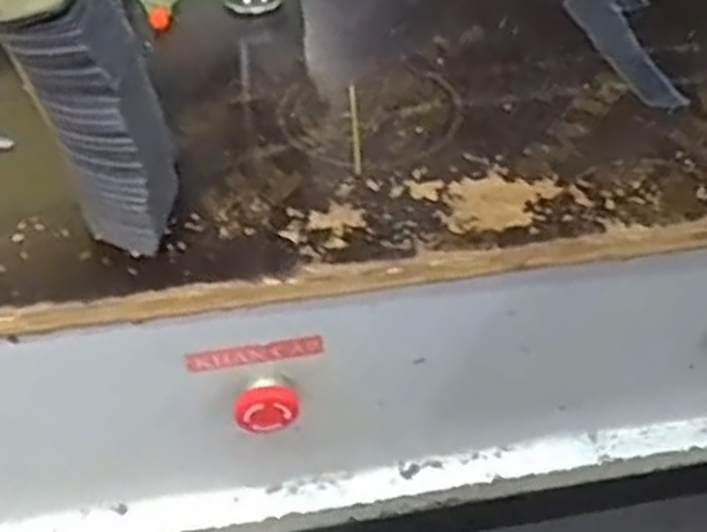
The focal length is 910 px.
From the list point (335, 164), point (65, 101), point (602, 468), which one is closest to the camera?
point (65, 101)

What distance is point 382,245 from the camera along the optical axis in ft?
1.668

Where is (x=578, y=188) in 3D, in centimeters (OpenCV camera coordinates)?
(13.4, -4.6, 53.3)

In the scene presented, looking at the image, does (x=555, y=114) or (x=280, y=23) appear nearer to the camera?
(x=555, y=114)

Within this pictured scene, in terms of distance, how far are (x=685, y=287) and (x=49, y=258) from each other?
1.234 feet

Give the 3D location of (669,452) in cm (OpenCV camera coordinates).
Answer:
(23.3, 13.8, 65.9)

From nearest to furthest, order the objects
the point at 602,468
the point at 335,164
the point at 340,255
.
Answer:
1. the point at 340,255
2. the point at 335,164
3. the point at 602,468

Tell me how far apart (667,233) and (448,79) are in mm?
201

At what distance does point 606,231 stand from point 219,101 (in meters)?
0.283

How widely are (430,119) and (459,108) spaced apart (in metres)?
0.025

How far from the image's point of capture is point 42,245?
20.58 inches

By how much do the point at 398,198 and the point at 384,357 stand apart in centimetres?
10.0

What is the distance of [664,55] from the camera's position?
62.6 cm

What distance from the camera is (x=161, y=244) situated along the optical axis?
0.520 meters

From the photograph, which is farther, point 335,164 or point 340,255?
point 335,164

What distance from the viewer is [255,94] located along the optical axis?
0.624 metres

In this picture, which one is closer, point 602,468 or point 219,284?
point 219,284

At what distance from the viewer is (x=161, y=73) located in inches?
26.13

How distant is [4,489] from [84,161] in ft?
0.905

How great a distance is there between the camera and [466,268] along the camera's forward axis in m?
0.503

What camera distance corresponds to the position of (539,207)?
52.8cm

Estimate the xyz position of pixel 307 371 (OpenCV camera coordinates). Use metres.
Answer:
(-0.028, 0.065, 0.558)

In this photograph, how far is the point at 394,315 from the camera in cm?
52.6
